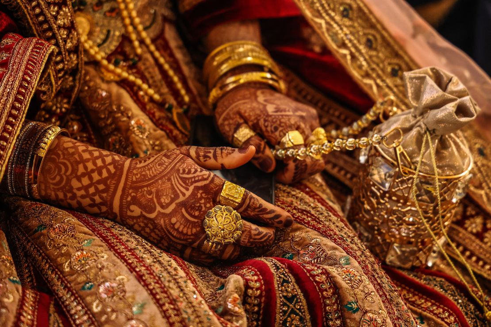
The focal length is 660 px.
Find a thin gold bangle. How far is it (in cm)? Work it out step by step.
Pixel: (243, 80)
Edge pixels: (210, 92), (280, 78)
Size in pixels = √((280 - 210)² + (92 - 78)²) = 71 px
Actual size ≈ 7.1 cm
Distance from the camera = focal length × actual size / size in pixels = 660 × 7.1 / 71 = 66.0 cm
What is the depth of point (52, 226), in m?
0.500
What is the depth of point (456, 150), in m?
0.589
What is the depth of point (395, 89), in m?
0.725
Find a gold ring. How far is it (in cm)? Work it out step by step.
Pixel: (223, 225)
Edge pixels: (212, 209), (233, 241)
Size in pixels = √((233 - 212)² + (241 - 209)²) = 38 px
Actual size ≈ 3.1 cm
Distance from the camera = focal length × actual size / size in pixels = 660 × 3.1 / 38 = 53.8 cm
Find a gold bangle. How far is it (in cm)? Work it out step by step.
Pixel: (29, 157)
Edge pixels: (17, 195), (41, 122)
Size in pixels = √((41 - 17)² + (195 - 122)²) = 77 px
Actual size ≈ 6.0 cm
Distance from the camera = focal length × actual size / size in pixels = 660 × 6.0 / 77 = 51.4 cm
